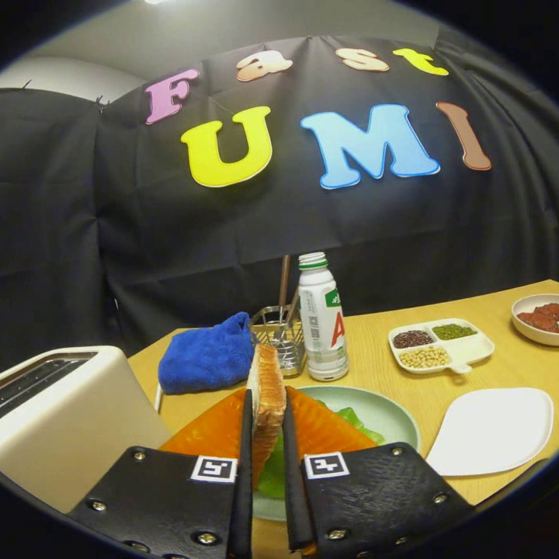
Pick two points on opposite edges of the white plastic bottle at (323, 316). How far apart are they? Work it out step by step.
Physical size: about 5.7 cm
Edge pixels: (301, 319), (343, 314)
Apparent size = sqrt((343 - 301)^2 + (319 - 314)^2) = 42 px
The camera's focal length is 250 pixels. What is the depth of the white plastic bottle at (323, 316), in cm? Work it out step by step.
Distance = focal length * physical size / apparent size = 250 * 5.7 / 42 = 33.9 cm
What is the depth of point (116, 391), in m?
0.144
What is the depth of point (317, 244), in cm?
65.9
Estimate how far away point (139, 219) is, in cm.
79.9
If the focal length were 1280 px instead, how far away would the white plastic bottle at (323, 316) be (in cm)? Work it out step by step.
Distance = focal length * physical size / apparent size = 1280 * 5.7 / 42 = 173.7 cm
